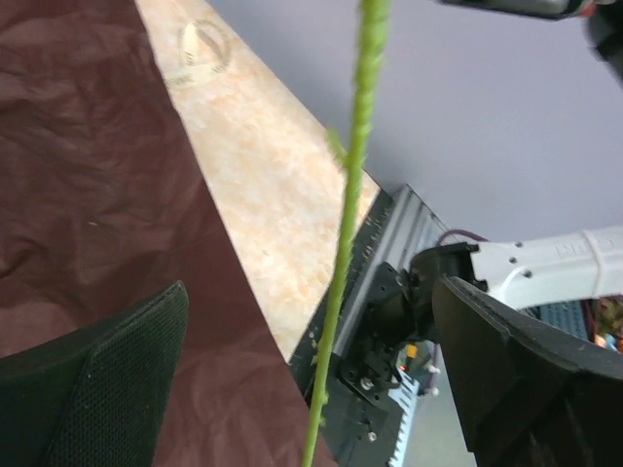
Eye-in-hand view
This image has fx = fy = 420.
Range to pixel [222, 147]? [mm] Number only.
501
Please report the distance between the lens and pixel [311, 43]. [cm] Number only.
66.9
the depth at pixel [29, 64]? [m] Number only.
0.369
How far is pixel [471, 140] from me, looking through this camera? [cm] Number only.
66.9
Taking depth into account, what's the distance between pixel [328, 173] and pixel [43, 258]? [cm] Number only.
39.3
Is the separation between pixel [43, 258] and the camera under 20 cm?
No.
